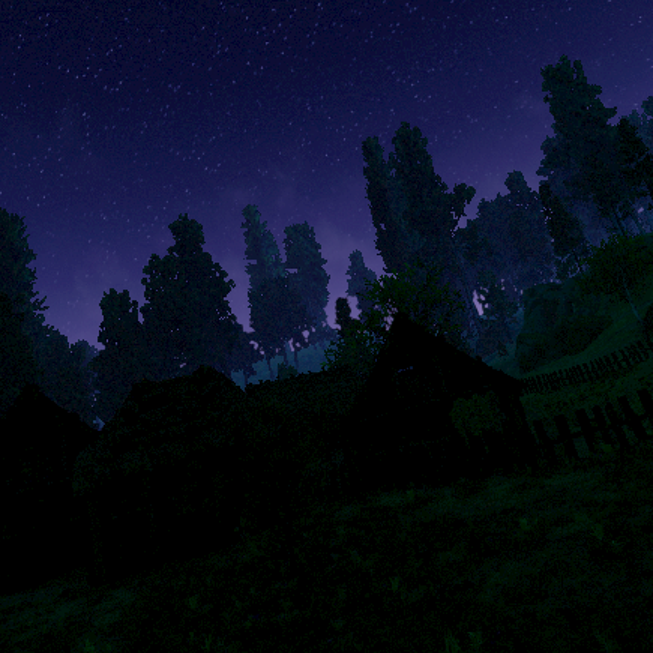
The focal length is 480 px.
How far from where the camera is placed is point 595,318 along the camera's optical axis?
6010 centimetres

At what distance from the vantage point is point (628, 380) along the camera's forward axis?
92.4 feet

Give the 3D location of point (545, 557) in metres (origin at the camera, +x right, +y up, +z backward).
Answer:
(3.52, -3.68, -7.93)

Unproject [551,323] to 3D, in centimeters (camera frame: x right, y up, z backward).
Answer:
(3497, 82, -7335)

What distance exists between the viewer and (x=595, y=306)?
215 feet

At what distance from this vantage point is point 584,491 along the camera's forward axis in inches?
410

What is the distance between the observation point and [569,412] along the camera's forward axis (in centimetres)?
3092

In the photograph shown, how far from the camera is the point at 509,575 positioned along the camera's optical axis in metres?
7.67

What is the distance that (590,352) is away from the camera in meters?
53.8

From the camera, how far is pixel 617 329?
53083mm

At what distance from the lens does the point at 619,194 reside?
232 feet
